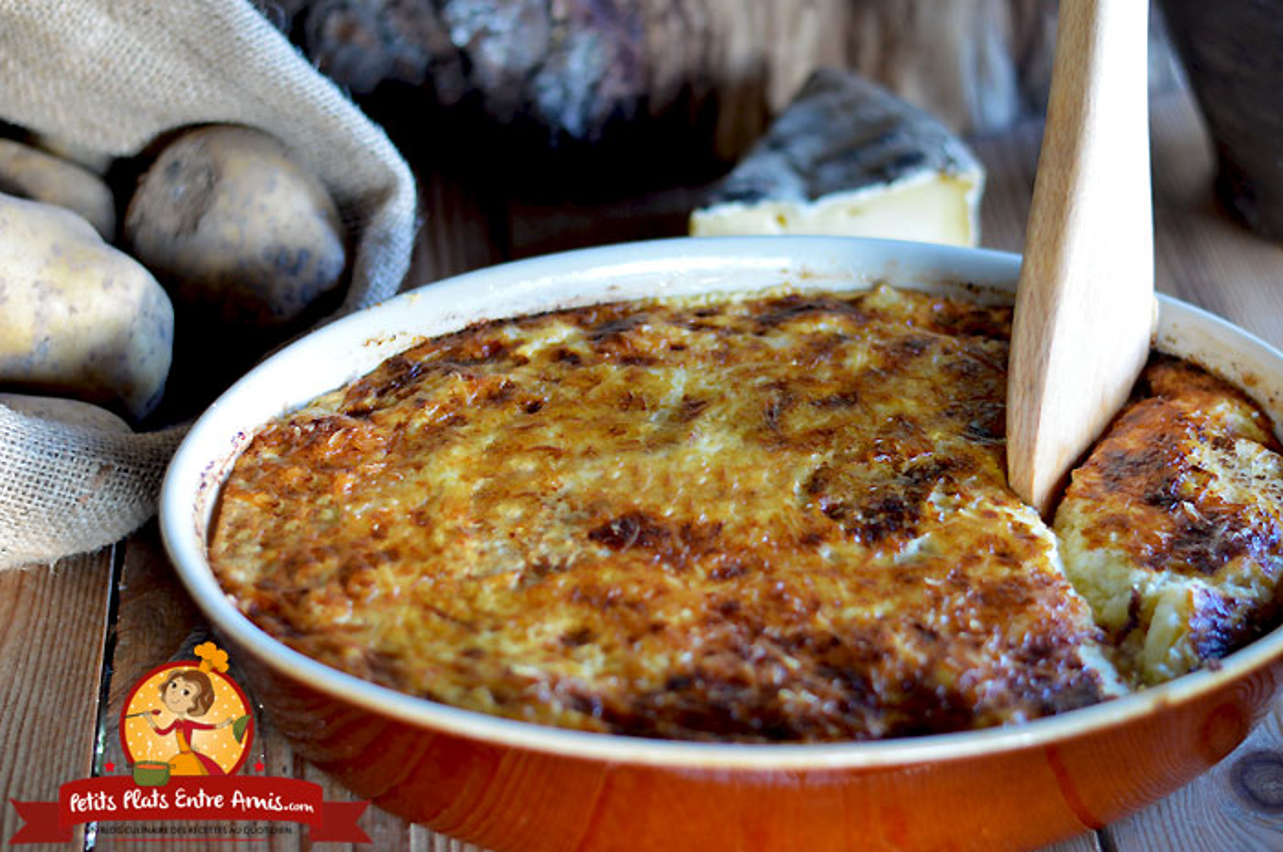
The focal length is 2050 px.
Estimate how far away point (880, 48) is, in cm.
81.3
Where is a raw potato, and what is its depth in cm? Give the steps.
Pixel: (237, 226)
Edges: (147, 173), (336, 284)
Size in the image = √((336 − 147)² + (284 − 173)²) = 219 px
Actual size ≈ 6.5 cm
Depth = focal length × actual size / size in the image = 2050 × 6.5 / 219 = 60.8 cm
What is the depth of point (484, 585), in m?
0.470
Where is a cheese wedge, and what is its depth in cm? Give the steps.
Pixel: (851, 173)
Edges: (712, 191), (983, 169)
Size in the image = √((983 − 712)² + (191 − 169)²) = 272 px
Actual size ≈ 9.1 cm
Depth = focal length × actual size / size in the image = 2050 × 9.1 / 272 = 68.6 cm
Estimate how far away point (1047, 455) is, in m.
0.505
